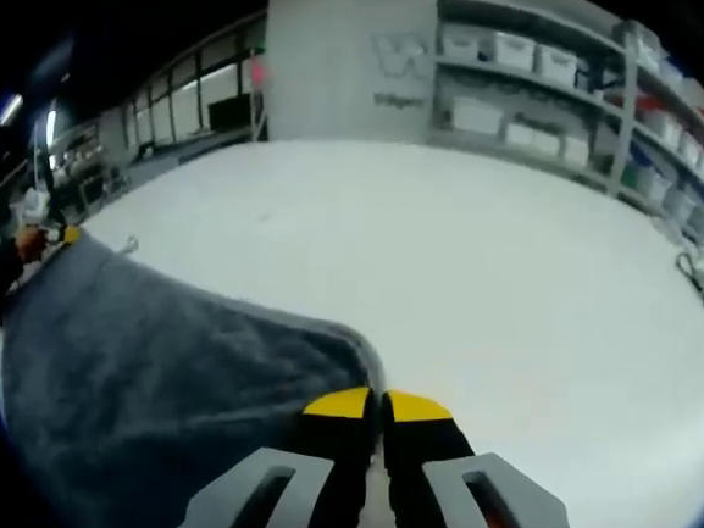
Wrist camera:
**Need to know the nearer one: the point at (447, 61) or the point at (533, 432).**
the point at (533, 432)

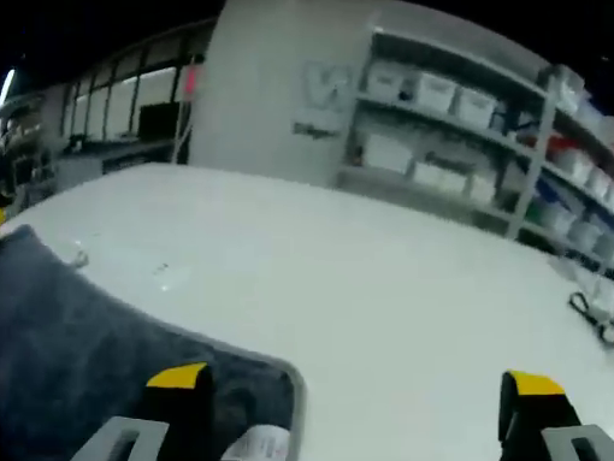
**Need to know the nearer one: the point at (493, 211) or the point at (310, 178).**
the point at (493, 211)

